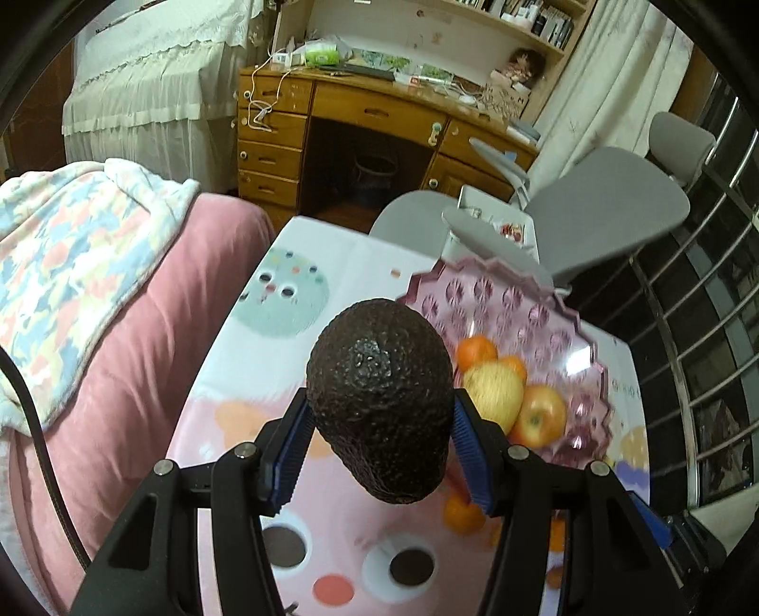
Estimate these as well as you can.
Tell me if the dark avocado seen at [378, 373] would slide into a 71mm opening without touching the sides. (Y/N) Y
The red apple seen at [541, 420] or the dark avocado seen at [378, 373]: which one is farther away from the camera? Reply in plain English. In this photo, of the red apple seen at [541, 420] and the dark avocado seen at [378, 373], the more distant one is the red apple.
